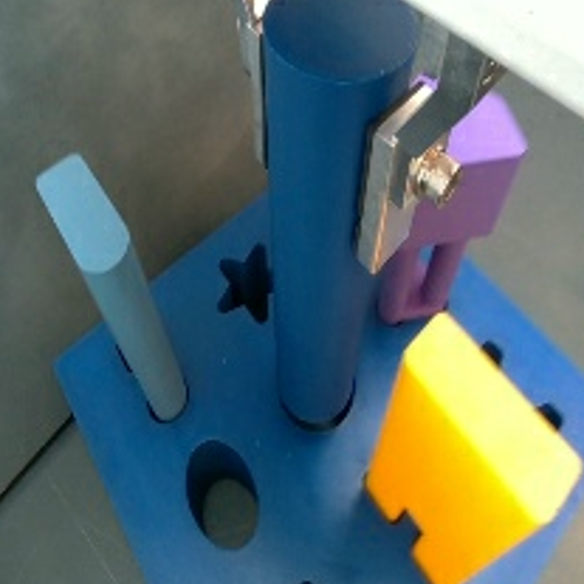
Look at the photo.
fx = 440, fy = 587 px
Operator: Estimate the camera's range to the spot at (139, 554).
Robot: 21 cm
Operator: Now find how far the spot at (74, 280) is from the board at (114, 466).
Robot: 11 cm
Operator: Compute the depth of the board at (114, 466) in camera coordinates.
Robot: 23 cm
Operator: Compared with the spot at (176, 173), is the spot at (238, 512) farther from the camera?
Robot: no
Operator: What's the depth to the spot at (29, 514)?
Robot: 27 cm
